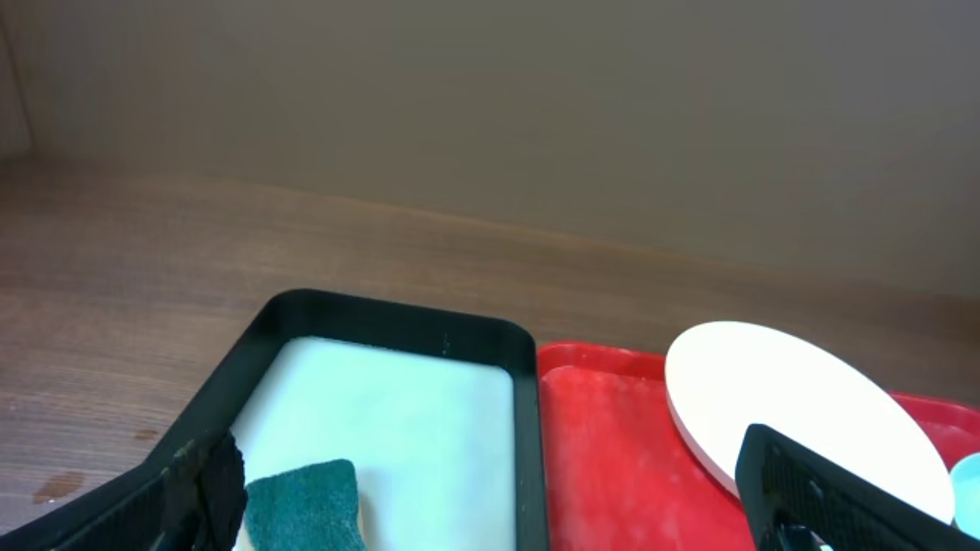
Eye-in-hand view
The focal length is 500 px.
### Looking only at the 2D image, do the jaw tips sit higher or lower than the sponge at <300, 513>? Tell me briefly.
The jaw tips are higher in the 2D image.

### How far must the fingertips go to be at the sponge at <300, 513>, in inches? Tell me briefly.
Straight-line range from the fingertips to the sponge at <300, 513>: 6.6in.

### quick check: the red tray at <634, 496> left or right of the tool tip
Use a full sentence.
Measured against the claw, the red tray at <634, 496> lies right.

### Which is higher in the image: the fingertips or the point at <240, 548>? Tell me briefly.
In the image, the fingertips appear higher than the point at <240, 548>.

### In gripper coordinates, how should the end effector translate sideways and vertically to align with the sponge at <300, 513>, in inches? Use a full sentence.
It's 3.3in to the left and 4.7in down in the gripper's frame.

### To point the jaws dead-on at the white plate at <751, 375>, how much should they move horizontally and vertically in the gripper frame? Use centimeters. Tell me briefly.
You'd move 21.1cm to the right and 17.6cm down.

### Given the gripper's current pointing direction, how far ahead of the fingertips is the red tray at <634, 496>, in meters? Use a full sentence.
To be level with the red tray at <634, 496>, the gripper must still advance 0.137m.

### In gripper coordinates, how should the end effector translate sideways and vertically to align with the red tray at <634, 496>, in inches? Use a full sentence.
It's 3.4in to the right and 6.9in down in the gripper's frame.

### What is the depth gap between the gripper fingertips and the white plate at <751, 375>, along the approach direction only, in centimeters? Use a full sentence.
To be level with the white plate at <751, 375>, the gripper must still advance 25.4cm.

